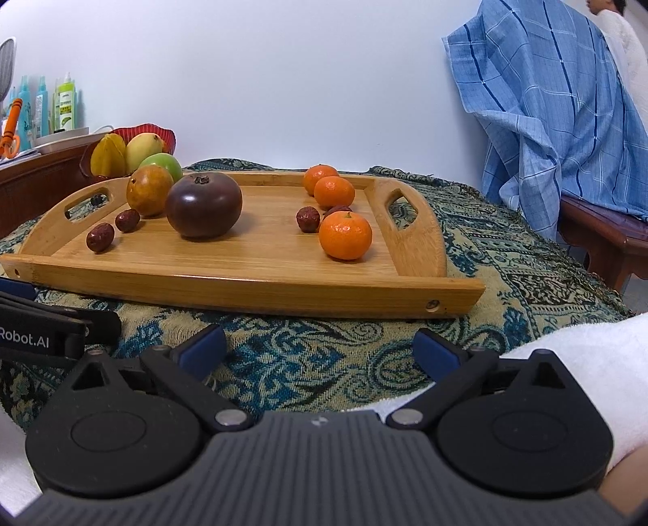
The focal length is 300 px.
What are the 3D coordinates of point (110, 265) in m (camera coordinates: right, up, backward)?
(-0.132, -0.004, -0.155)

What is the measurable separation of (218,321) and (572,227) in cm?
65.3

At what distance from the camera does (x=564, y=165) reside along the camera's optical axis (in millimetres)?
537

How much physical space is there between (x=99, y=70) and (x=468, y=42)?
103.7 cm

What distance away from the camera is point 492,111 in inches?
20.31

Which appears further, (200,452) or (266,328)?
(266,328)

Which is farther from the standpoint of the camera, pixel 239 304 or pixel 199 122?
pixel 199 122

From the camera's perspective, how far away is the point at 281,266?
0.200 metres

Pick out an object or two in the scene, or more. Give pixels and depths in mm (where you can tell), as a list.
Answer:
- dark purple fruit (203, 204): 214 mm
- blue checked cloth (547, 113): 489 mm
- bamboo tray (243, 283): 154 mm
- white towel (587, 356)

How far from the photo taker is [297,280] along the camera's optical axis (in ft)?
0.505

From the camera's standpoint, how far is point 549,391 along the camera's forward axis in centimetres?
5.4

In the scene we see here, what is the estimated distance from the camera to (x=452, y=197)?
472mm

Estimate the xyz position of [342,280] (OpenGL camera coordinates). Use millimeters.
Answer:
(11, -11, -154)

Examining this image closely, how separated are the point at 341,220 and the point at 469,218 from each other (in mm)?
232

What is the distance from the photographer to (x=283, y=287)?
15.5 centimetres

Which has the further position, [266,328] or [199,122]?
[199,122]

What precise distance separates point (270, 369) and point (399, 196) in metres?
0.226

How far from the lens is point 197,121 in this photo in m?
0.681
